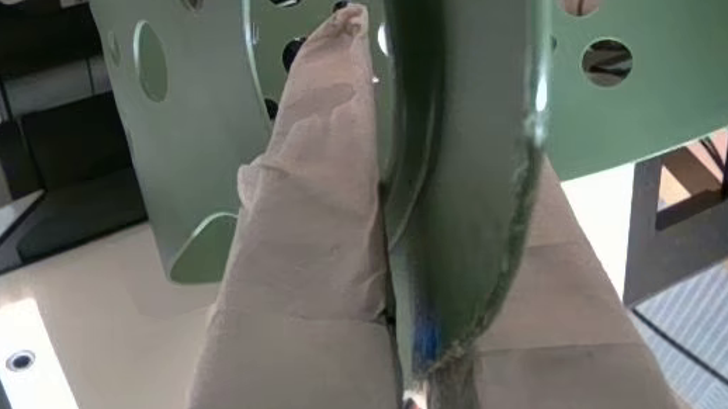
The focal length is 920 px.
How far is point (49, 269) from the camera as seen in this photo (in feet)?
1.43

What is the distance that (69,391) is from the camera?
42.4cm

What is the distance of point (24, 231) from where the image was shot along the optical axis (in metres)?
0.43

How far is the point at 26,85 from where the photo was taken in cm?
47.3

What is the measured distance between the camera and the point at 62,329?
16.88 inches

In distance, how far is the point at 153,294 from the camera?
1.452 feet

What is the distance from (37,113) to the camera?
445mm
